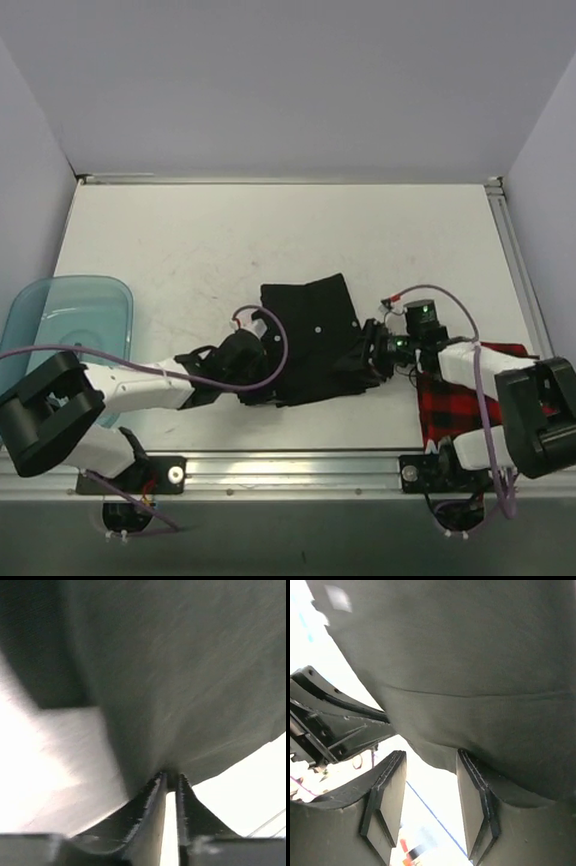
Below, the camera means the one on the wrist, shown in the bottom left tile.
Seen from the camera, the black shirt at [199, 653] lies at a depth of 13 centimeters.
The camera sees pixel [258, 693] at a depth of 16 centimeters.
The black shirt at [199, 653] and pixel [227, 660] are 2 centimeters apart.
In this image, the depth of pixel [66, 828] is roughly 14 centimeters.
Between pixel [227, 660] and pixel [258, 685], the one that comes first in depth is pixel [227, 660].
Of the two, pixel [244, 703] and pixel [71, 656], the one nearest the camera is pixel [71, 656].
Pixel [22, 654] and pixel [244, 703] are 11 centimeters apart.
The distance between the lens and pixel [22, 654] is 10 centimeters.
